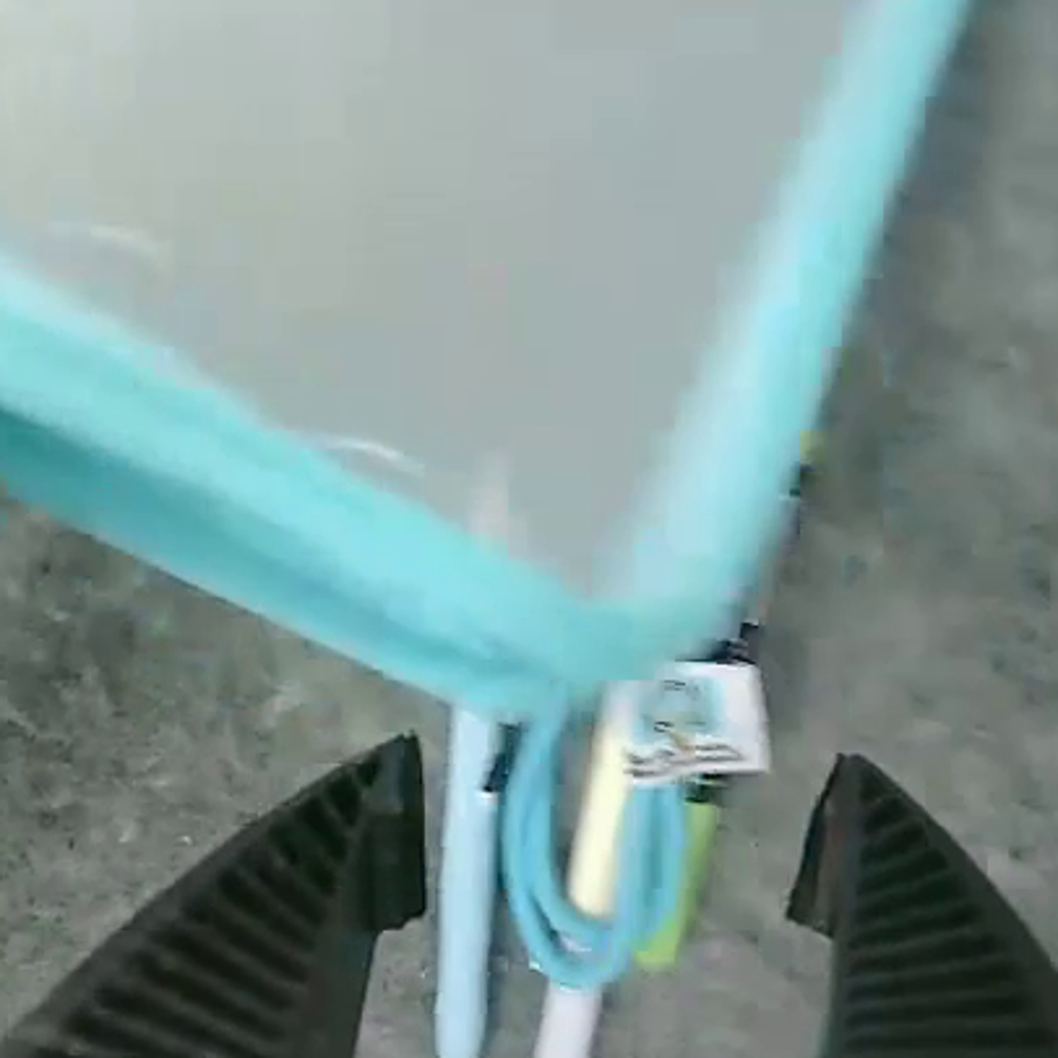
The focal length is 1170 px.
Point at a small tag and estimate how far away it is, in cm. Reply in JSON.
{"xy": [697, 720], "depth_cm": 24.8}
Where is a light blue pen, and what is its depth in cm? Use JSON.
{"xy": [470, 785], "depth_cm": 25.2}
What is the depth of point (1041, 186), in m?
0.240
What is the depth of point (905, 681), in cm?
25.9
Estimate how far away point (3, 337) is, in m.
0.148
